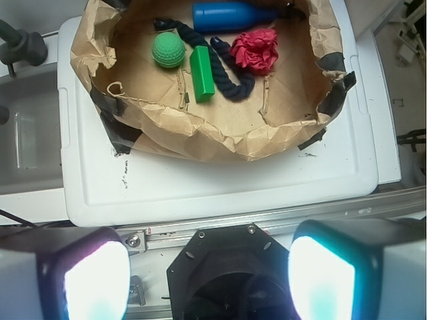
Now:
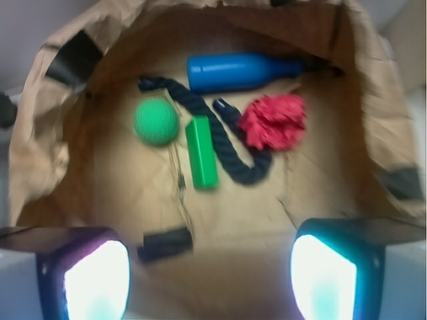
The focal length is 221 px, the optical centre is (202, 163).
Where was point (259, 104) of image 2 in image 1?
[244, 36]
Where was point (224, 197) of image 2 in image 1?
[218, 109]
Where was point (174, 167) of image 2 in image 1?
[181, 85]
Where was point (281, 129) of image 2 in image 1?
[261, 55]
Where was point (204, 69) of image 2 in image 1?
[205, 12]
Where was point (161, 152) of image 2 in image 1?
[171, 75]
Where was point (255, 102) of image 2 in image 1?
[241, 35]
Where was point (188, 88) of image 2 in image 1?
[192, 27]
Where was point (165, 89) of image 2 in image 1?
[175, 28]
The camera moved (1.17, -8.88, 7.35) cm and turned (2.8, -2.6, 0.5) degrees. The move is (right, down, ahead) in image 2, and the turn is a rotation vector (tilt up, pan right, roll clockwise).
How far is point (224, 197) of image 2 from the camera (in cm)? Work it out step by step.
In image 1: (218, 109)
Lens distortion: small
Corrected for the turn = (218, 109) rotated by (-2.8, 2.6, -0.5) degrees = (227, 120)
Disparity in y = 120 - 197 = -77 px
Pixels from centre = 120 - 163 = -43 px
Depth = (focal length · move down - pixels from centre · move ahead) / disparity = (221 · (-8.88) - (-43) · 7.35) / (-77) = (-1962.48 - (-316.05)) / (-77) = -1646.43 / (-77) = 21.4 cm
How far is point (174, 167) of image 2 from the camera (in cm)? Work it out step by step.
In image 1: (181, 85)
Lens distortion: small
Corrected for the turn = (181, 85) rotated by (-2.8, 2.6, -0.5) degrees = (191, 97)
Disparity in y = 97 - 167 = -70 px
Pixels from centre = 97 - 163 = -66 px
Depth = (focal length · move down - pixels from centre · move ahead) / disparity = (221 · (-8.88) - (-66) · 7.35) / (-70) = (-1962.48 - (-485.1)) / (-70) = -1477.38 / (-70) = 21.1 cm
